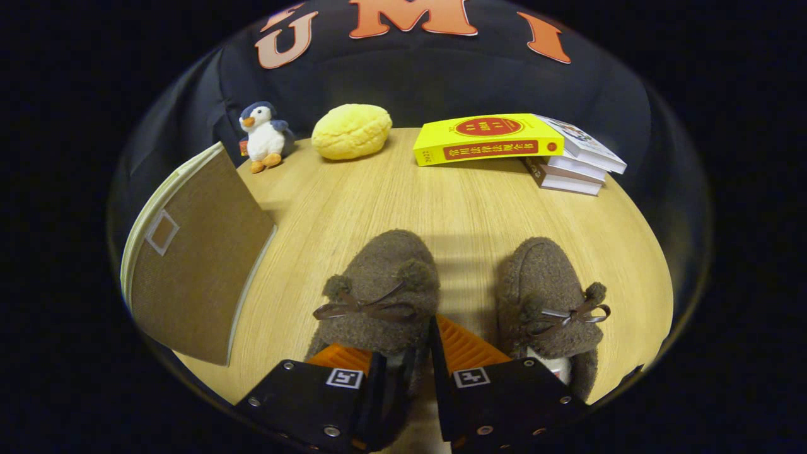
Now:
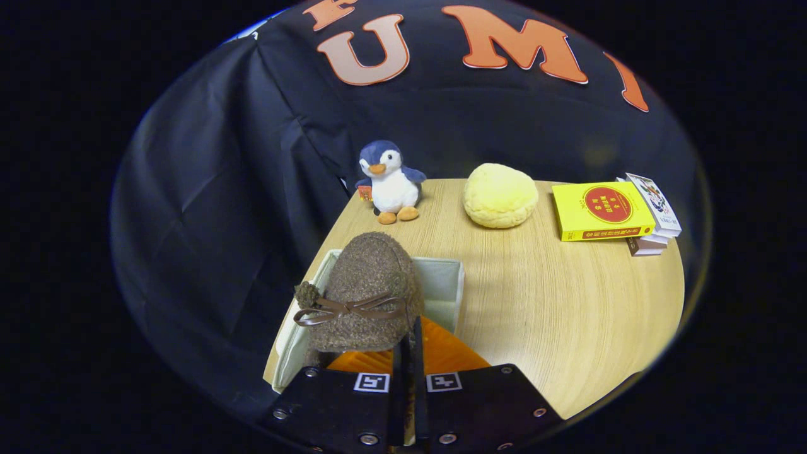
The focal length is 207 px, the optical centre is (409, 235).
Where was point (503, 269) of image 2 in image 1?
[330, 194]
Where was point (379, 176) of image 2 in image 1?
[250, 128]
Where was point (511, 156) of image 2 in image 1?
[389, 106]
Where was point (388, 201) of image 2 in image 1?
[255, 150]
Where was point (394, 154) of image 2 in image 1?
[264, 109]
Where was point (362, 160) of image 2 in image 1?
[240, 118]
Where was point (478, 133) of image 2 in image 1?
[359, 91]
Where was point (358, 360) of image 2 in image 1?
on the gripper
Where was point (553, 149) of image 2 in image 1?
[438, 96]
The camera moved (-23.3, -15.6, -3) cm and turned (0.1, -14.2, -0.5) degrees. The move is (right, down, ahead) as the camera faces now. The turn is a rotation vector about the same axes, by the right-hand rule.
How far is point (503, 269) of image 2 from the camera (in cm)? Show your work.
Match in image 1: (330, 194)
Lens distortion: too large to triangulate
Depth ≈ 37.5 cm
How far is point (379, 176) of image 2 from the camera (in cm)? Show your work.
Match in image 1: (250, 128)
Lens distortion: too large to triangulate
Depth ≈ 45.1 cm
